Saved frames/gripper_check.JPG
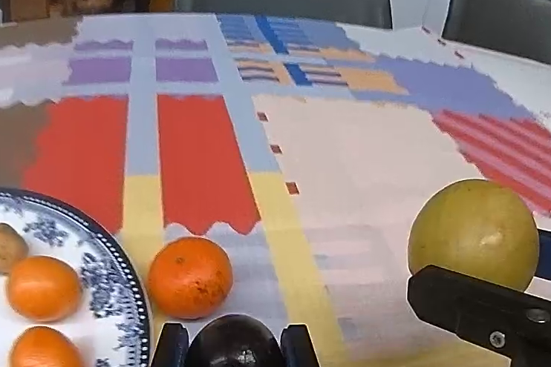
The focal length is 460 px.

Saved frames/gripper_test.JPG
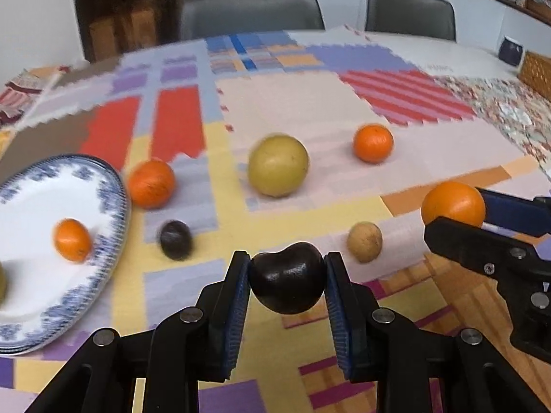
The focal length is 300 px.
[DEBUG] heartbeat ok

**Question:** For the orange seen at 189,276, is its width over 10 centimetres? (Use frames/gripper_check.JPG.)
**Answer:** No

